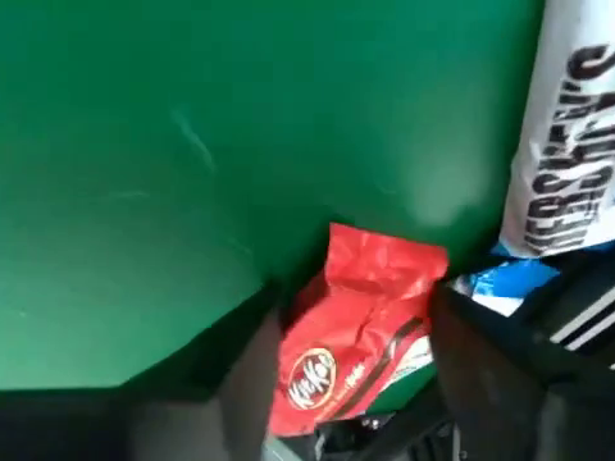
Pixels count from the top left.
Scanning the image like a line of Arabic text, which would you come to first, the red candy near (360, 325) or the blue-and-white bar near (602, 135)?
the blue-and-white bar
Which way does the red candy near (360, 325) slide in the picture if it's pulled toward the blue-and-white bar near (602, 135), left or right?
right
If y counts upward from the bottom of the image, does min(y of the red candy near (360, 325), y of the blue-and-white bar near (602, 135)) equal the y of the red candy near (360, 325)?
yes
